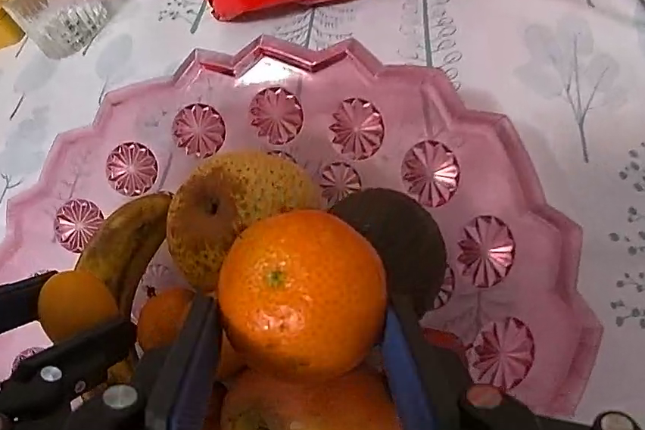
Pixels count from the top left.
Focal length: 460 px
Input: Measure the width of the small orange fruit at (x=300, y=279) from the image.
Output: Approximately 4.3 cm
